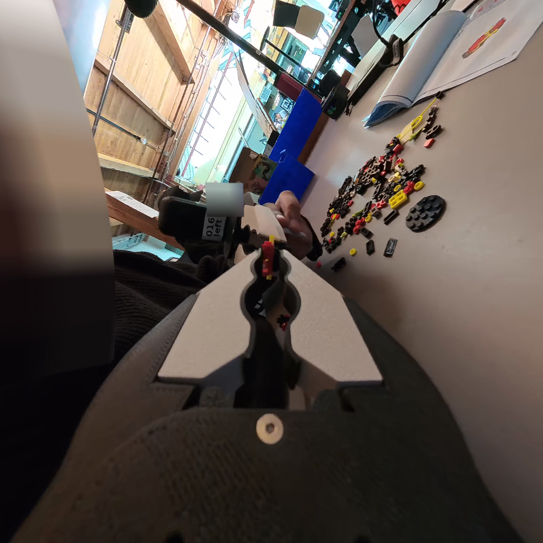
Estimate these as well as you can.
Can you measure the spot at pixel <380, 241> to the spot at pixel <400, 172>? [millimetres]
83 millimetres

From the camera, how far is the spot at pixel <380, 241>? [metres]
0.231 metres

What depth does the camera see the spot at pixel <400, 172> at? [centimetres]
24.8 centimetres

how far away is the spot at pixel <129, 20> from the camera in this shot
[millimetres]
2715 millimetres

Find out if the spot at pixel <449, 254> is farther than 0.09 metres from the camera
yes

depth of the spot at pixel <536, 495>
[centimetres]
8.2 centimetres

